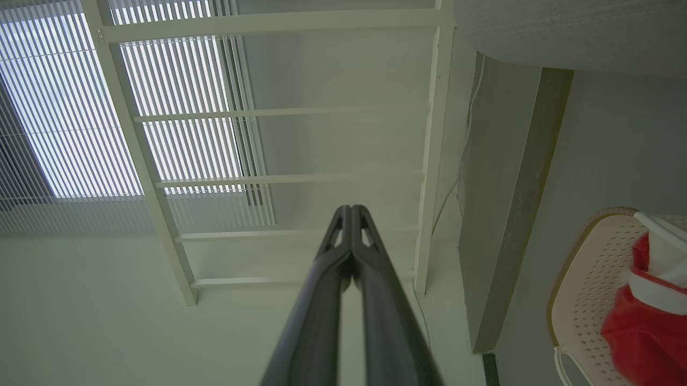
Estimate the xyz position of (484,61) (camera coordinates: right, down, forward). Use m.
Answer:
(0.404, -0.371, 0.732)

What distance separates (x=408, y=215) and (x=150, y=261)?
1.088 m

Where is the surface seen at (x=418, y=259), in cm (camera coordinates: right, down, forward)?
(25.0, 22.9, 87.0)

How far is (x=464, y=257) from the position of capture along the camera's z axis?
0.931 meters

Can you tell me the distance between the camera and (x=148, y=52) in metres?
0.755

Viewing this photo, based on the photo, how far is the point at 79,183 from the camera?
1.078m

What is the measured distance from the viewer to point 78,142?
1.003 m

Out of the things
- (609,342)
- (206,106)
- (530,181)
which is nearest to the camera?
(609,342)

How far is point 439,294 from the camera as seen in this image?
92.9 cm

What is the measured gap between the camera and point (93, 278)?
104.3 cm

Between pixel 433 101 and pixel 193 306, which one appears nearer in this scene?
pixel 433 101

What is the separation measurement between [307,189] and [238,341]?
601 mm

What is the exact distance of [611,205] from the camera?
0.446 m

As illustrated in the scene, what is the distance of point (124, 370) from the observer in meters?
0.884

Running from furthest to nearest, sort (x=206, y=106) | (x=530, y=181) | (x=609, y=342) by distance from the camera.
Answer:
1. (x=206, y=106)
2. (x=530, y=181)
3. (x=609, y=342)

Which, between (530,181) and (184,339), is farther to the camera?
(184,339)

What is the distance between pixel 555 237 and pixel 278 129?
0.884 m

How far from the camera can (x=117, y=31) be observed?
61.0 centimetres

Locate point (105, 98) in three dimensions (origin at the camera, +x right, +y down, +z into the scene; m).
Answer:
(-0.881, -0.344, 0.923)

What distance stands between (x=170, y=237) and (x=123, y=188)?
463 mm

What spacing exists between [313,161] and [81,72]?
897 mm

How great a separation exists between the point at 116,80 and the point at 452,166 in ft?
3.524

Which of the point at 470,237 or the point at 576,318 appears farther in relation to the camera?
the point at 470,237
